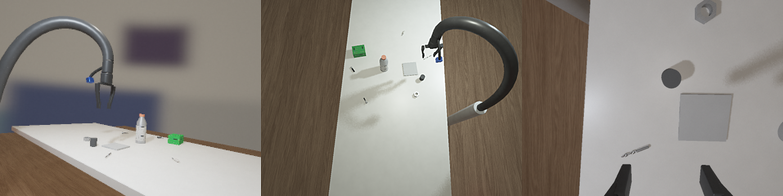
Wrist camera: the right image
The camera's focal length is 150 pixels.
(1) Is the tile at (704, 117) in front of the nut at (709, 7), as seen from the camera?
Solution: no
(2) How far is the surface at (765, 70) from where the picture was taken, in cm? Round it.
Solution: about 29 centimetres
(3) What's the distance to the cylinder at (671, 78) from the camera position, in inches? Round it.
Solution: about 10 inches
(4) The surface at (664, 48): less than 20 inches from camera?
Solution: yes
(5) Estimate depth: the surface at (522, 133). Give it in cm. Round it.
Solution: about 109 centimetres
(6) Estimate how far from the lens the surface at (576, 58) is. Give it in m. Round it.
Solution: about 0.97 metres
